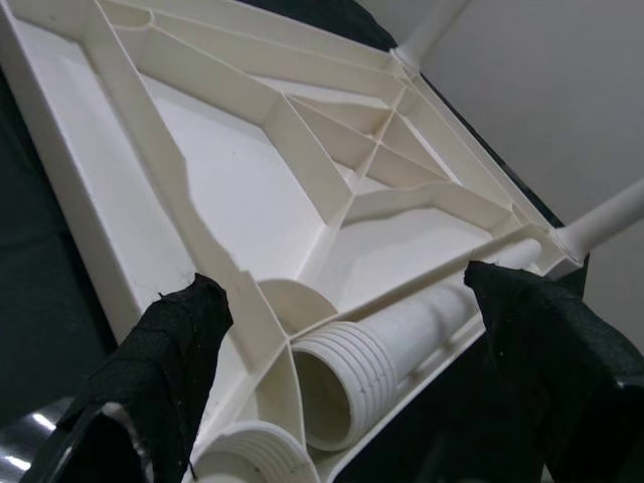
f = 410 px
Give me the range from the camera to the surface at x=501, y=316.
About 8.5 centimetres
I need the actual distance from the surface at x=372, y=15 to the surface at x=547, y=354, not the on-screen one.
About 84.8 centimetres
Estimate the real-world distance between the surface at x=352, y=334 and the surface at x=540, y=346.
About 9.6 centimetres
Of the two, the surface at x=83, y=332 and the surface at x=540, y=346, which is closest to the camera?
The surface at x=540, y=346
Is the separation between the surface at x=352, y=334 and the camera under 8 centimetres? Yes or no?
No
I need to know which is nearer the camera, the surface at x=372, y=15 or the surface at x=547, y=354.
The surface at x=547, y=354
